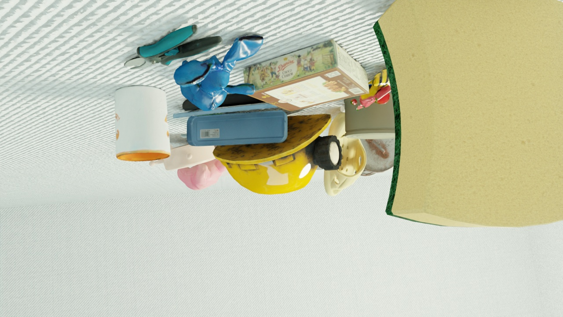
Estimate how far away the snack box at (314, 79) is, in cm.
60.9
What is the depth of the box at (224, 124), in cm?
72.8
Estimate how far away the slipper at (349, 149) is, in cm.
94.2
